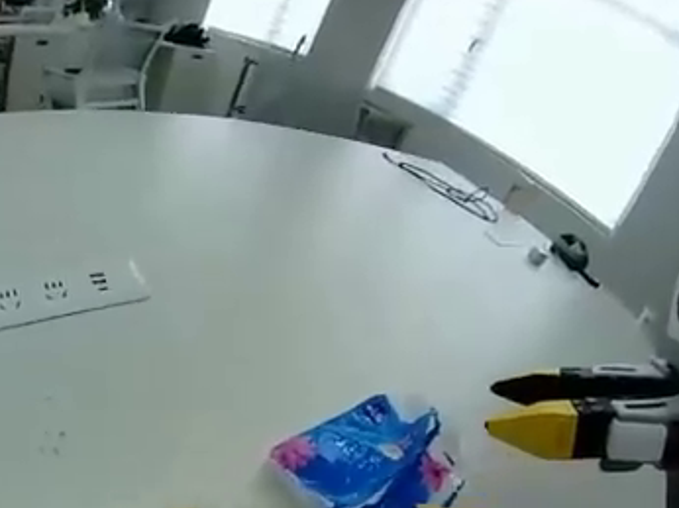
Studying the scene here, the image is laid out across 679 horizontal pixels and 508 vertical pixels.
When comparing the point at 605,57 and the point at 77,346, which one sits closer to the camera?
the point at 77,346

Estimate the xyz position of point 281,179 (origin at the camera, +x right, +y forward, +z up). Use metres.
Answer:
(-0.101, 0.725, 0.135)

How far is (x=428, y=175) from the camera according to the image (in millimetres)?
1402

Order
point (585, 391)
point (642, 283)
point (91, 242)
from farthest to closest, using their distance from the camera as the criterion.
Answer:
point (642, 283) → point (91, 242) → point (585, 391)

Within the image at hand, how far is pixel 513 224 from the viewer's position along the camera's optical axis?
1.389 metres

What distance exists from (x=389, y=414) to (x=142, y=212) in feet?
1.151

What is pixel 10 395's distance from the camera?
191mm

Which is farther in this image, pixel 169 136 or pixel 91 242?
pixel 169 136

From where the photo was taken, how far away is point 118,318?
0.293 meters

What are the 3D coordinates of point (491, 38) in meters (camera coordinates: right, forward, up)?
(0.906, 2.115, 1.321)

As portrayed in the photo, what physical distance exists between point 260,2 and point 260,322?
3.844 m

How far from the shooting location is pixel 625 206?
175.0 centimetres

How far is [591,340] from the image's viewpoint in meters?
0.763

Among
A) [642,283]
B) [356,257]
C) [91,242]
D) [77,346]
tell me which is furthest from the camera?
[642,283]

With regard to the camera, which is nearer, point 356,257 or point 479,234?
point 356,257

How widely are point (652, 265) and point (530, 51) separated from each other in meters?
1.310

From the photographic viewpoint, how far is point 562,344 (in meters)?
0.655

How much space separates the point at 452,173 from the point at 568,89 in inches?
37.77

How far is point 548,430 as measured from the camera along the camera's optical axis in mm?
171

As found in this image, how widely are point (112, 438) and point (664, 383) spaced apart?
13.47 inches

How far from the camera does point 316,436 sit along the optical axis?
10.13 inches

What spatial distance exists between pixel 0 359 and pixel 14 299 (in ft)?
0.219

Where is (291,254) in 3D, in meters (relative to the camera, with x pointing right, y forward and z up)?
(-0.058, 0.499, 0.000)
